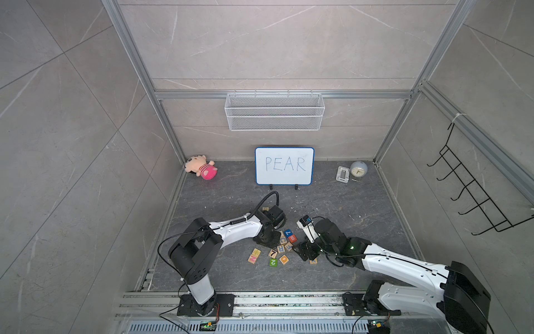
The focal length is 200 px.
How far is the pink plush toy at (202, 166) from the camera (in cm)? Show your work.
Actual span ≈ 17.3 cm
Opposite edges: (188, 159), (216, 173)
Span in pixels = sqrt((216 - 188)^2 + (173 - 159)^2) = 31 px
Depth = focal length * actual span / span in pixels = 200 * 17.3 / 31 = 111.6 cm
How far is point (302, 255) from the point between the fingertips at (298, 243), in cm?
9.5
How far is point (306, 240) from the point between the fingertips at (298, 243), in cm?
9.8
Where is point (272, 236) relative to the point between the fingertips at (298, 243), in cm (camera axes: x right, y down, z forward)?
-10.2, -3.3, -2.3
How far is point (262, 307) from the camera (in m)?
0.76
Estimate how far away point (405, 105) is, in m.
0.98
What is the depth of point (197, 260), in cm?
45.8
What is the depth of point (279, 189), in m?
1.09
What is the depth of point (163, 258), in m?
0.47
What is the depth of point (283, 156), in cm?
103.4
